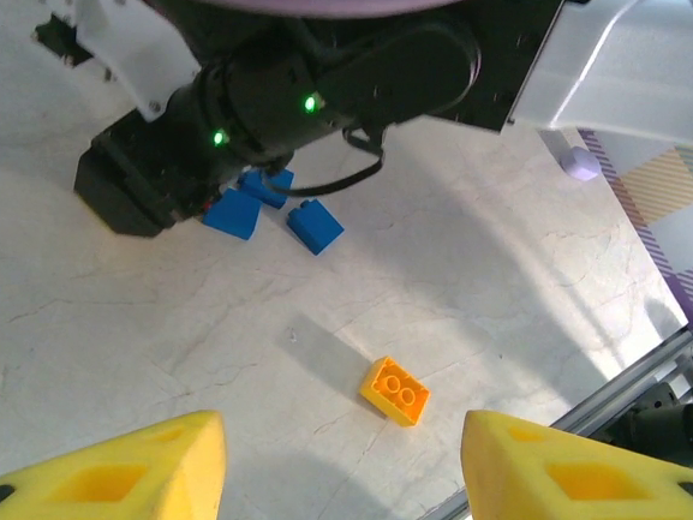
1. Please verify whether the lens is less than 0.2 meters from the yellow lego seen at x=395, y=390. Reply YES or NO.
NO.
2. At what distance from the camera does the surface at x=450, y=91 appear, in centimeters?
16.7
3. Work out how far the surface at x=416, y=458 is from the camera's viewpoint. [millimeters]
378
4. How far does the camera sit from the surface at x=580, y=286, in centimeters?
57.8
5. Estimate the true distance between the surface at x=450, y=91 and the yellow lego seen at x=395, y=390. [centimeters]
25.7
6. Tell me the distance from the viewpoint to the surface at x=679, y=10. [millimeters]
149
